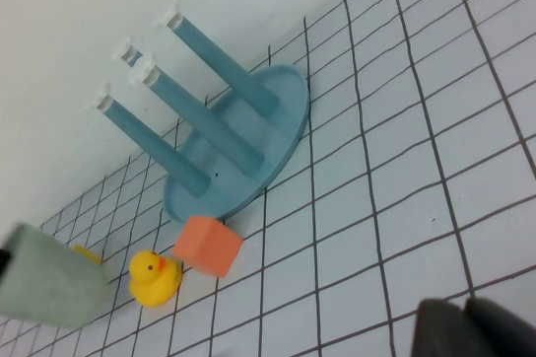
The duck at pixel (156,273) has a depth from the camera of 44 cm.
The width across the duck at pixel (156,273) works out to 4 cm.
